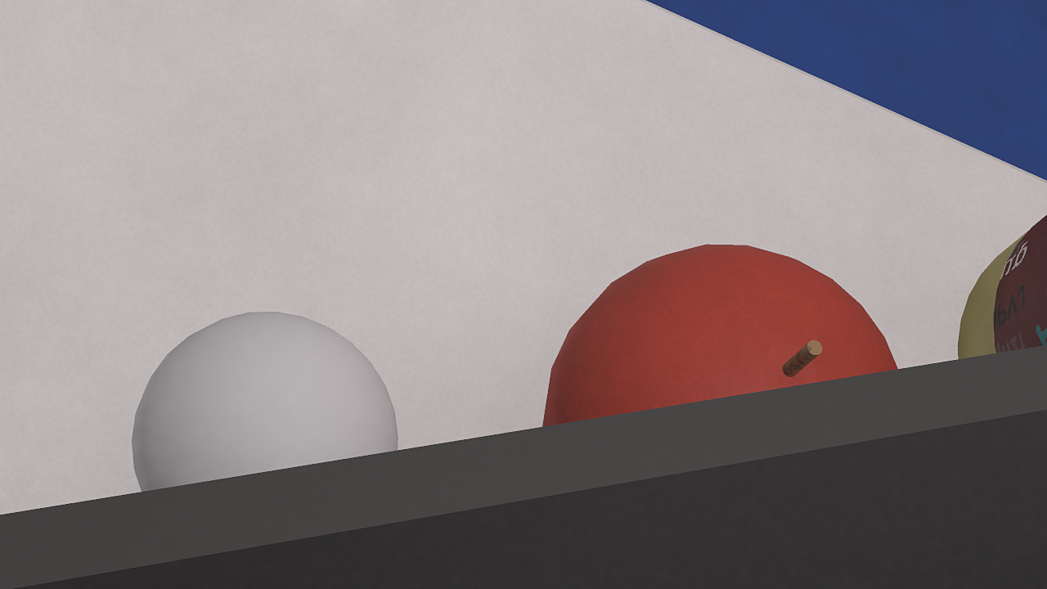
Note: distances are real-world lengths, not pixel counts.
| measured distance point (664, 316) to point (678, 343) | 6 millimetres |
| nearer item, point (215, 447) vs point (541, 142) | point (215, 447) |
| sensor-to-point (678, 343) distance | 394 millimetres |
